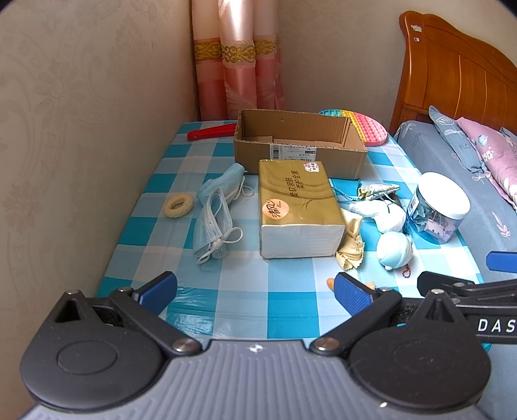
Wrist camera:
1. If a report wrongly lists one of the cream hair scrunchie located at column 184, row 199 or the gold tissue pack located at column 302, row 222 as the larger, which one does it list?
the cream hair scrunchie
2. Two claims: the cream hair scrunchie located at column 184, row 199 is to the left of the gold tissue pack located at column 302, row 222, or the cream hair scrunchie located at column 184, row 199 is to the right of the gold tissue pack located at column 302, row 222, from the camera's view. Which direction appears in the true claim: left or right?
left
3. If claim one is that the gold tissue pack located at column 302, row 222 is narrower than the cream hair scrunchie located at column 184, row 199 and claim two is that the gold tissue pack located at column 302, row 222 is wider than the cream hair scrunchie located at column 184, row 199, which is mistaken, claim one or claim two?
claim one
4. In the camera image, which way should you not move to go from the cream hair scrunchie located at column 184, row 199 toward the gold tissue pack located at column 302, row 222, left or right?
left
